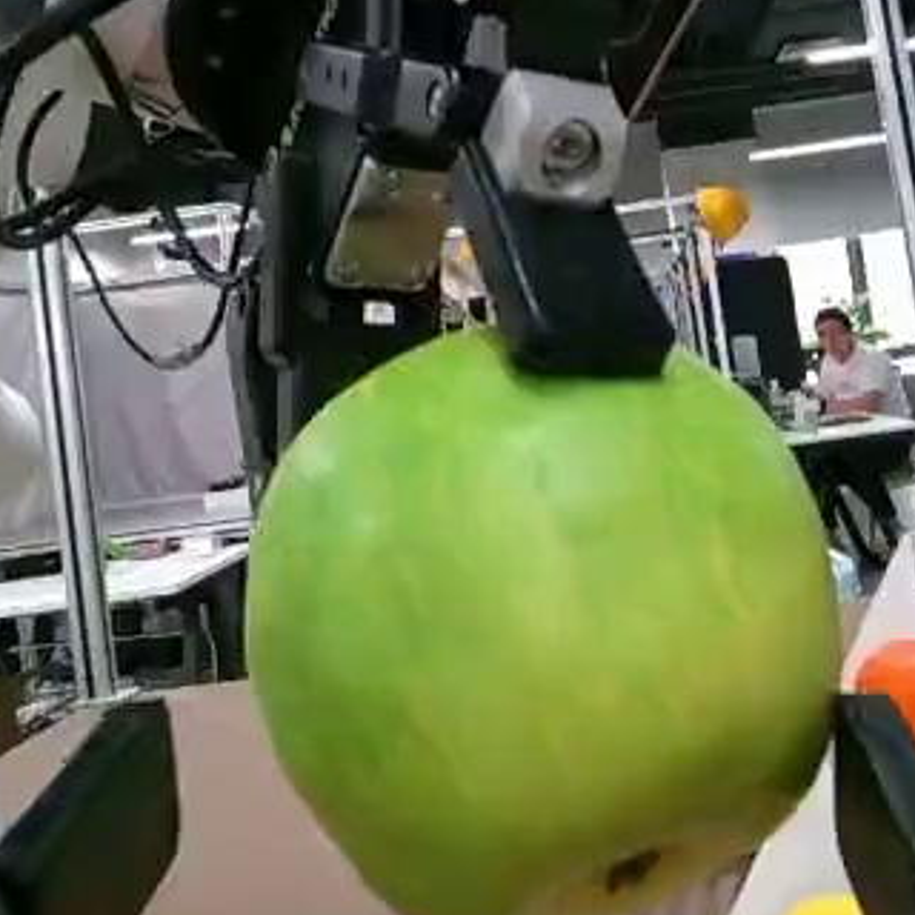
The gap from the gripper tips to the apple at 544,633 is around 0.041 metres.
